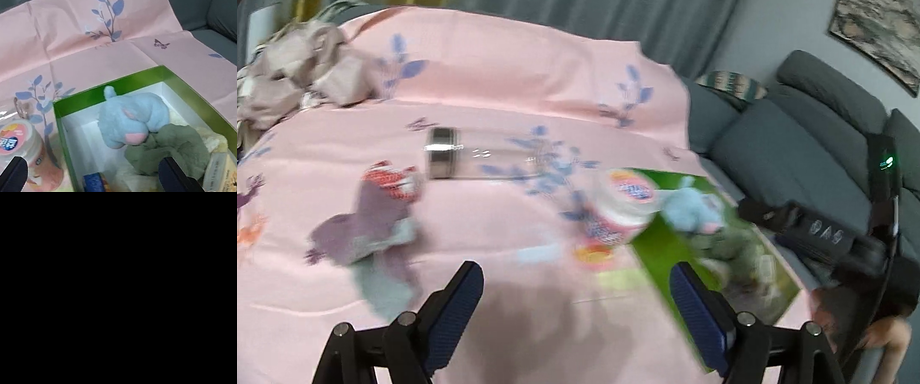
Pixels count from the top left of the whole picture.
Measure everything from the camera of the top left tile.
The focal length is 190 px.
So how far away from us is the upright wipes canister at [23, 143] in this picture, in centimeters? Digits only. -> 17.6
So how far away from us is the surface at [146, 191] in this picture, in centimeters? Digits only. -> 17.4
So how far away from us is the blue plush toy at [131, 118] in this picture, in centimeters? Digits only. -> 21.1
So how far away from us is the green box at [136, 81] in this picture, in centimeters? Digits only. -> 31.3
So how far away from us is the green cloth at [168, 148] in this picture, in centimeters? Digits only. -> 18.9
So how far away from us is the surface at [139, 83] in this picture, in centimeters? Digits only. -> 31.9
